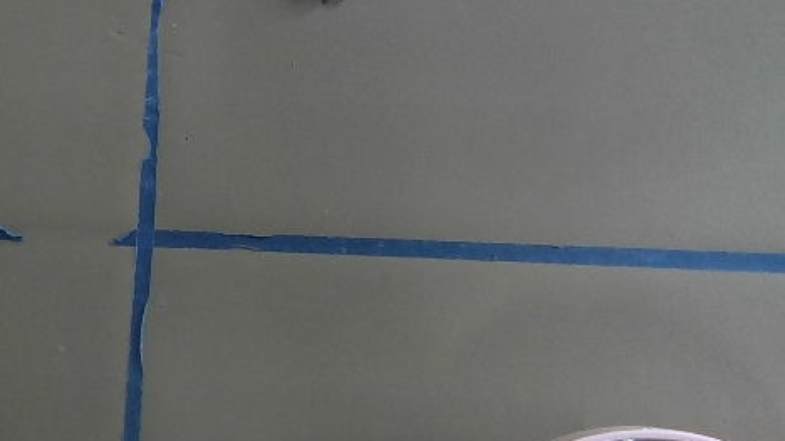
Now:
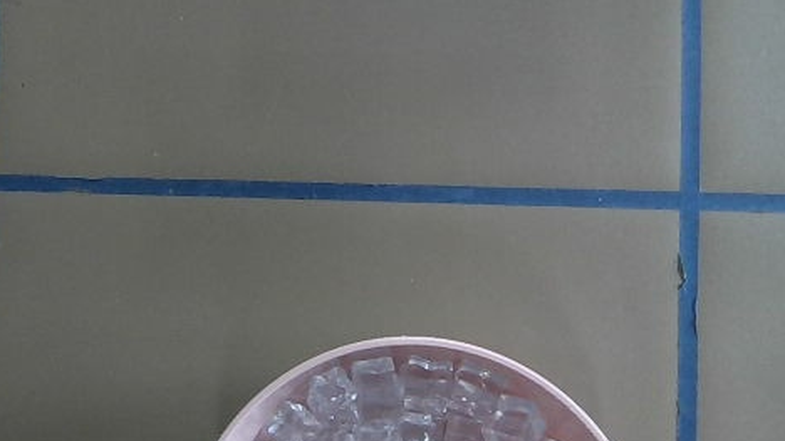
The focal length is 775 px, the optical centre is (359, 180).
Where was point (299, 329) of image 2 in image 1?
[481, 396]
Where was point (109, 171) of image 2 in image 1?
[279, 229]
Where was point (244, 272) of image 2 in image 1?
[421, 336]
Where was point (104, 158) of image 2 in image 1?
[273, 215]
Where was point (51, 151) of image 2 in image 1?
[217, 207]
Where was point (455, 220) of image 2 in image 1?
[646, 285]
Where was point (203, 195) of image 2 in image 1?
[378, 255]
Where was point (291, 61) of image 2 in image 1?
[468, 115]
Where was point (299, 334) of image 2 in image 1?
[481, 401]
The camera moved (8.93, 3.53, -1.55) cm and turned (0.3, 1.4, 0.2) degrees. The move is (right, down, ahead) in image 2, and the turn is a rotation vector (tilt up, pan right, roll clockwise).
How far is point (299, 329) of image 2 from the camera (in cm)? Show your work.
In image 1: (481, 396)
Lens distortion: small
Corrected for the turn = (481, 396) rotated by (-0.3, -1.4, -0.2) degrees = (463, 399)
Shift in x = 463 − 299 = 164 px
Pixels from centre = 463 − 359 = 104 px
Depth = (focal length × move right − pixels from centre × move ahead) / shift = (775 × 8.93 − 104 × (-1.55)) / 164 = (6920.75 − (-161.2)) / 164 = 7081.95 / 164 = 43.2 cm
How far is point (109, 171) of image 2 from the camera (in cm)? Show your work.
In image 1: (279, 229)
Lens distortion: small
Corrected for the turn = (279, 229) rotated by (-0.3, -1.4, -0.2) degrees = (260, 234)
Shift in x = 260 − 109 = 151 px
Pixels from centre = 260 − 359 = -99 px
Depth = (focal length × move right − pixels from centre × move ahead) / shift = (775 × 8.93 − (-99) × (-1.55)) / 151 = (6920.75 − 153.45) / 151 = 6767.3 / 151 = 44.8 cm
